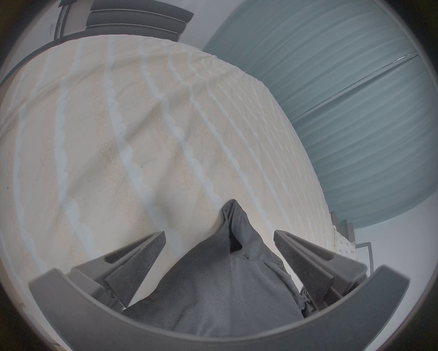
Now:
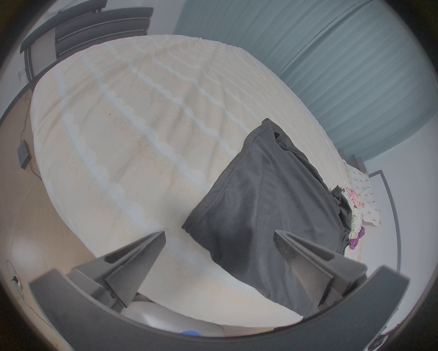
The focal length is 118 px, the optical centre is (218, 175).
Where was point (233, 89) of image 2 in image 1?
[206, 148]
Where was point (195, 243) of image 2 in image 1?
out of view
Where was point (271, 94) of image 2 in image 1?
[273, 153]
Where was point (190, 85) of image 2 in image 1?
[111, 140]
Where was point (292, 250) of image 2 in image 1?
on the gripper
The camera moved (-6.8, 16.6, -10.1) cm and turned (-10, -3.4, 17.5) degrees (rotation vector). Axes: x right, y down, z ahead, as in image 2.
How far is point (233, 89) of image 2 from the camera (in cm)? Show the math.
In image 1: (206, 148)
Lens distortion: too large to triangulate
Estimated depth: about 28.1 cm
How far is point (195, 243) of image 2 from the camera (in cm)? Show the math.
In image 1: out of view, so can't triangulate
Estimated depth: about 11.9 cm
